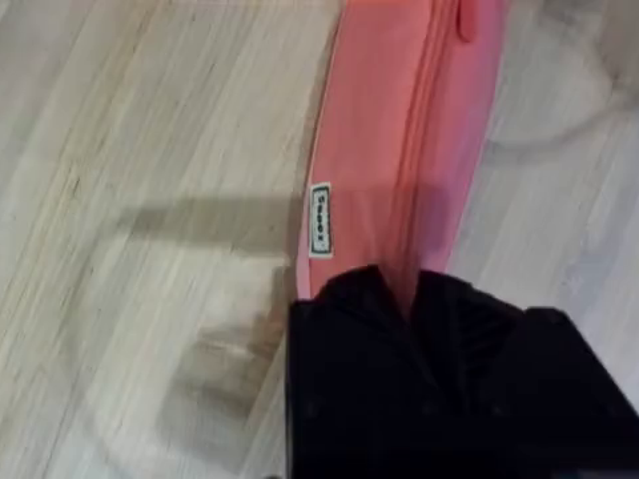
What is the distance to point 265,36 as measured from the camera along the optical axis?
28.6 cm

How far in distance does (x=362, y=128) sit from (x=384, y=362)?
101mm

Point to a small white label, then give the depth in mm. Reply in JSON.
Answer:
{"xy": [320, 220], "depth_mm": 216}

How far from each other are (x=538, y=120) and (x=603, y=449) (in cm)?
23.6

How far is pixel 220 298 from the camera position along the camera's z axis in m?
0.276

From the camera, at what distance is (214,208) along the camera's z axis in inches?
10.97

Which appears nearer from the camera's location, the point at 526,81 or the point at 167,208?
the point at 167,208

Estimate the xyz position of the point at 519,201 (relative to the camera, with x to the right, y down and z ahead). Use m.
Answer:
(0.117, -0.022, 0.296)

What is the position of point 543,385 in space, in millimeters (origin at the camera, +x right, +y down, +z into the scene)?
(61, 40, 138)

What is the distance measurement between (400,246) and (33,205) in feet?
0.703

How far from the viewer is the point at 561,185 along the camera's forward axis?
29.8cm

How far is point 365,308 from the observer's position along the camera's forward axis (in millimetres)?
163

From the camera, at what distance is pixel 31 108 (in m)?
0.271

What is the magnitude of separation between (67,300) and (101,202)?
0.060 meters

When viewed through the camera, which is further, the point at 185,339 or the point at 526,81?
the point at 526,81

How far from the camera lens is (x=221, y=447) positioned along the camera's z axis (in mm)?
272

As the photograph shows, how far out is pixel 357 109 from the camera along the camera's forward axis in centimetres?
20.5

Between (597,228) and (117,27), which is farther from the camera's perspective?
(597,228)
